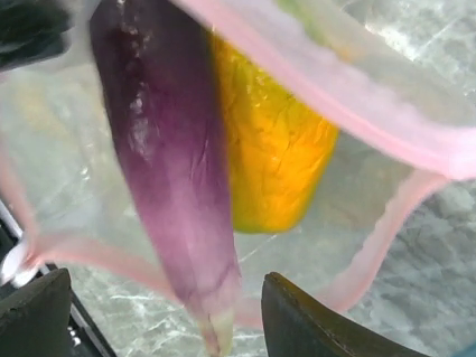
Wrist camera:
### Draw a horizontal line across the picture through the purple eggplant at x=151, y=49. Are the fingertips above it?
no

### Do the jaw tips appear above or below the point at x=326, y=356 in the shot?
above

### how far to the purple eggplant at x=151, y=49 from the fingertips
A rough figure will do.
8 cm

